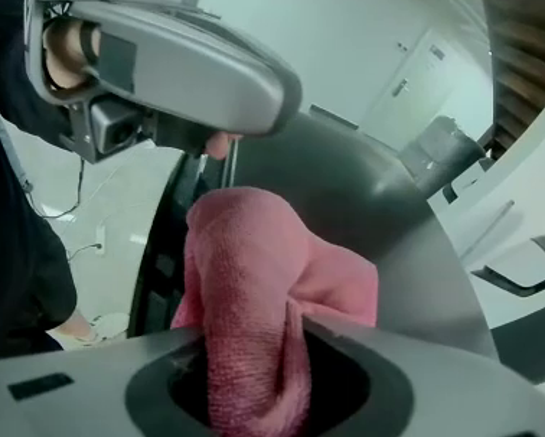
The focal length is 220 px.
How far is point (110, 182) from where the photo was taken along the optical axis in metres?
1.484

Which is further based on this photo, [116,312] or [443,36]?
[443,36]

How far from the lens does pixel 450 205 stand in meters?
0.920

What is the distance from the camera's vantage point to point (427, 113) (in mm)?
3085

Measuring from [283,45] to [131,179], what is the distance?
8.423ft

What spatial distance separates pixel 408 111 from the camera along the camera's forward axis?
311.3cm

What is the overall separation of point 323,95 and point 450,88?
2.237m

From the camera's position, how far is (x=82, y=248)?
1175 millimetres

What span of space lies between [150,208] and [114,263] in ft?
1.596

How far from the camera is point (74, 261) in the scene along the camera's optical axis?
111.2 centimetres

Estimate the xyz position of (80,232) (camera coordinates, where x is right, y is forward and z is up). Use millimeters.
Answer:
(-1328, 1212, -115)

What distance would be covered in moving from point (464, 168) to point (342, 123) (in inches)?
83.85

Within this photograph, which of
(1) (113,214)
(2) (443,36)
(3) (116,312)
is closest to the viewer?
(3) (116,312)

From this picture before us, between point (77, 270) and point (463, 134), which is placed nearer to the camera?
point (77, 270)

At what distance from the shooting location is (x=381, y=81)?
9.114ft

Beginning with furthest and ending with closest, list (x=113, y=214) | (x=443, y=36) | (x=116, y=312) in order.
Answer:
(x=443, y=36), (x=113, y=214), (x=116, y=312)

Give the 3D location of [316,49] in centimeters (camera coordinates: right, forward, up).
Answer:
(61.3, 249.0, 232.1)

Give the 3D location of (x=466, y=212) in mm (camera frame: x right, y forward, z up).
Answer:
(922, 834, 17)

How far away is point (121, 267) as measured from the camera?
1.233m

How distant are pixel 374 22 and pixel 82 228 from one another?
12.881ft

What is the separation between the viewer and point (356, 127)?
3430 millimetres

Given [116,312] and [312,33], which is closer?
[116,312]

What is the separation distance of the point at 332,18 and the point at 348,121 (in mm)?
1633
